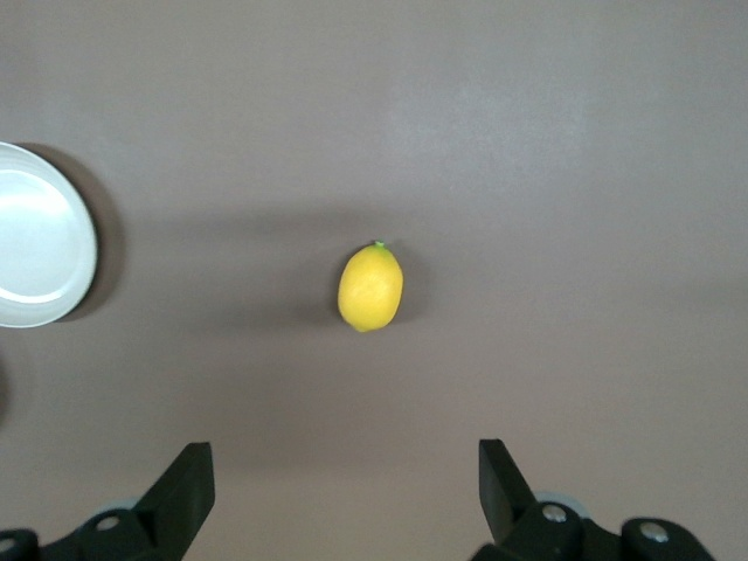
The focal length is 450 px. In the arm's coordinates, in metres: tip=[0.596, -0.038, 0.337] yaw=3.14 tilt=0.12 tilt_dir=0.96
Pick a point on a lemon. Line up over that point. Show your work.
Lemon: at (369, 291)
Where the gripper would land: (382, 284)
Gap right in the picture ~ -0.011 m
Gap up in the picture ~ -0.006 m
Picture right, in the arm's axes = (cos(yaw), sin(yaw)) = (cos(3.14), sin(3.14)) = (-1.000, 0.002)
Picture up, in the arm's axes = (-sin(yaw), cos(yaw)) = (-0.002, -1.000)
Move = gap right * picture right + gap up * picture up = -0.011 * (-1.000, 0.002) + (-0.006) * (-0.002, -1.000) = (0.011, 0.006) m
Target = tip + move = (0.596, -0.038) + (0.011, 0.006) = (0.607, -0.032) m
Distance to move = sqrt(0.011**2 + 0.006**2) = 0.013 m
Lined up already (within 0.02 m)? 0.013 < 0.02, so yes
